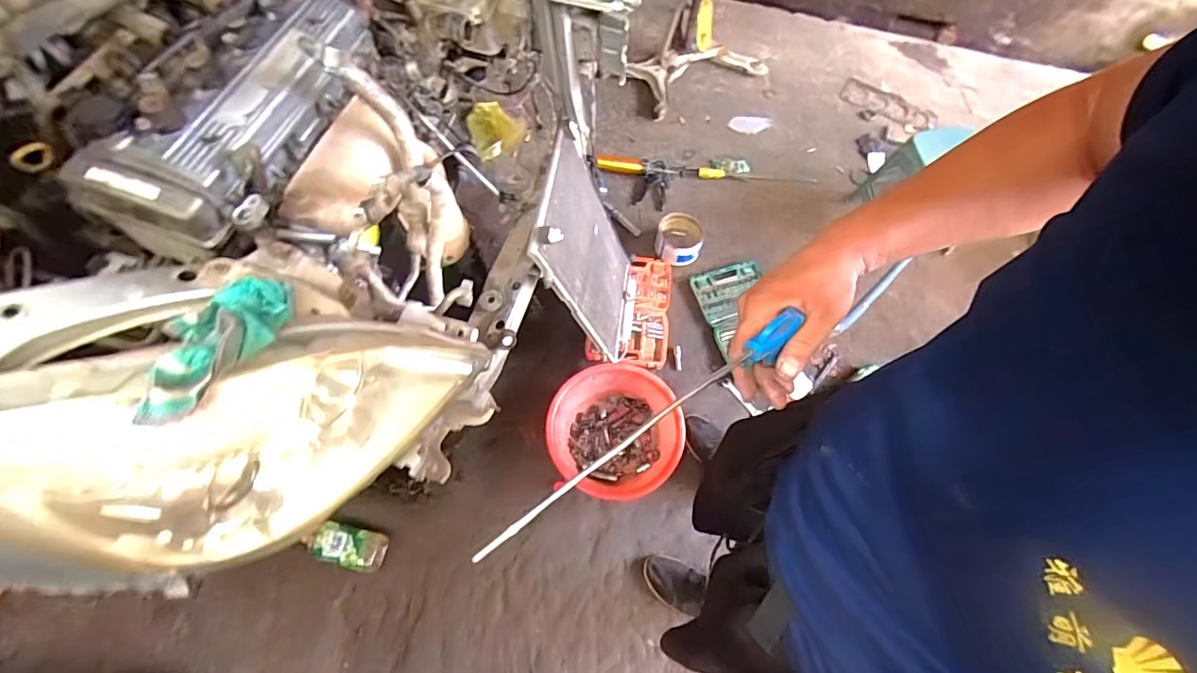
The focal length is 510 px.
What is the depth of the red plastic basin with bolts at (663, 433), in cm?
145.4
